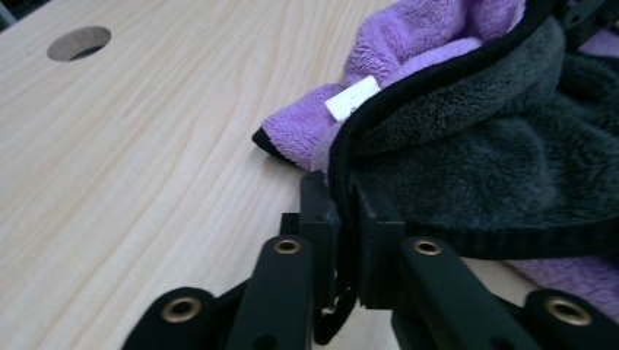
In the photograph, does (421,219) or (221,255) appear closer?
(421,219)

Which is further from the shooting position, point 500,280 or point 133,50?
point 133,50

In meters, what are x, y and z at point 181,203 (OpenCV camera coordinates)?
(-0.067, 0.015, 0.165)

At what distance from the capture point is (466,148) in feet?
0.388

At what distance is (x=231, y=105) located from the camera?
205 millimetres

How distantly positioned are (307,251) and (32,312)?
14.5 cm

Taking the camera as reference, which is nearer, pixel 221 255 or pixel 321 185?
pixel 321 185

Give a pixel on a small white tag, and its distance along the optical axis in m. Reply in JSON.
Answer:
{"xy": [352, 98], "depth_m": 0.160}

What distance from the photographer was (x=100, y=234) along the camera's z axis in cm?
15.7

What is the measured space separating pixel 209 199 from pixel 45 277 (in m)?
0.081

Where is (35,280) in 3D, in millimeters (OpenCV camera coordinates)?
(-127, 49, 146)

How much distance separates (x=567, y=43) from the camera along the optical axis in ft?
0.500

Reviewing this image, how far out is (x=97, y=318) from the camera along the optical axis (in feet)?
0.441

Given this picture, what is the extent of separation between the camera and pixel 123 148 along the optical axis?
0.190 meters

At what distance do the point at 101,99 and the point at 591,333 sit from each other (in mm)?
263

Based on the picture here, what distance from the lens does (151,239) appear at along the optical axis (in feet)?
0.505

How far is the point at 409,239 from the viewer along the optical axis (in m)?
0.074

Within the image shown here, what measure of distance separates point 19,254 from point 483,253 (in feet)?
0.678
